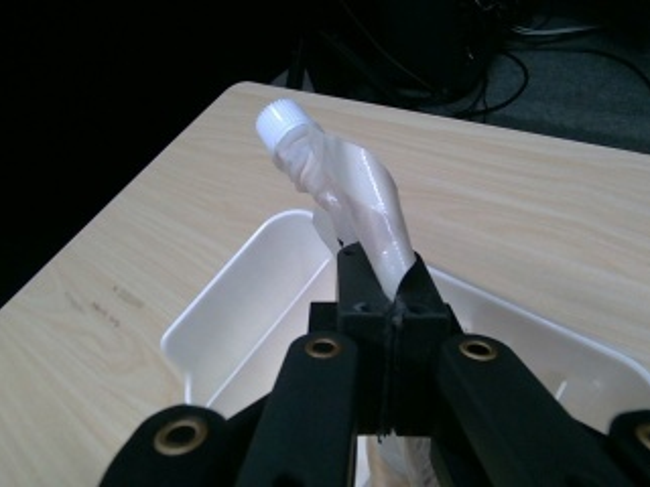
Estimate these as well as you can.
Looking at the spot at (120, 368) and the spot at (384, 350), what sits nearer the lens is the spot at (384, 350).
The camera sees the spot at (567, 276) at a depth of 30.4 cm.
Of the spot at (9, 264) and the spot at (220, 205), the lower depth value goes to the spot at (220, 205).
